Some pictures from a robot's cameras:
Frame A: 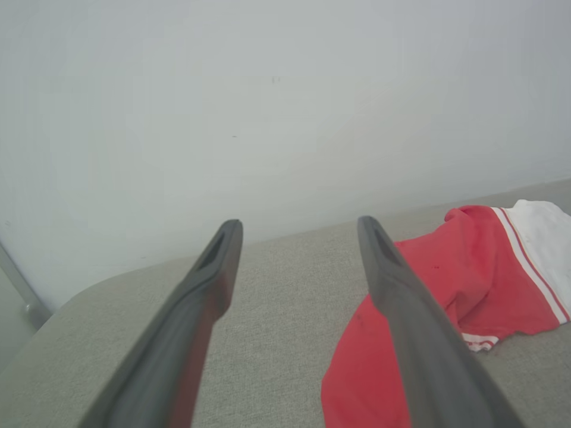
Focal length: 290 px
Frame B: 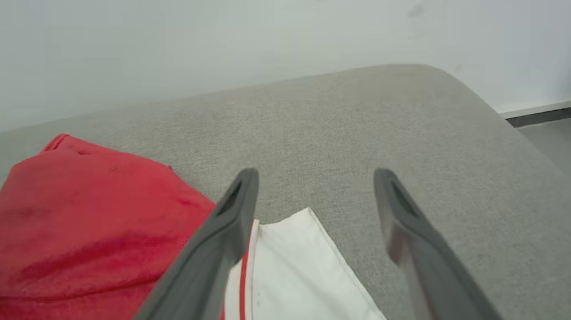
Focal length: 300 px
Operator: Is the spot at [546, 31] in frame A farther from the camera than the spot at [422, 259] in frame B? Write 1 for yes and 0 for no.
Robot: 1
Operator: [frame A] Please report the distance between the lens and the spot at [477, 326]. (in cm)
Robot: 24.8 centimetres
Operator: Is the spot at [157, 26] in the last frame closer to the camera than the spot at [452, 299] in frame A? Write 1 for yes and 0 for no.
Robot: 0
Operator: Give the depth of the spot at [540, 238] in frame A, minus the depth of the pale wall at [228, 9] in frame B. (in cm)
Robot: -25.9 centimetres
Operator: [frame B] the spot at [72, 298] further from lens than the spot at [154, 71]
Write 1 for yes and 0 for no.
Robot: 0
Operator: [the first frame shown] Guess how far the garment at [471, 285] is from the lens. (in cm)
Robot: 23.4 centimetres
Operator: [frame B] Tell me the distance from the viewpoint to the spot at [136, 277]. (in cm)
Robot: 22.2 centimetres
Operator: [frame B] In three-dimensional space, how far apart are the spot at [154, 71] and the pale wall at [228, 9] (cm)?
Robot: 20.0 centimetres
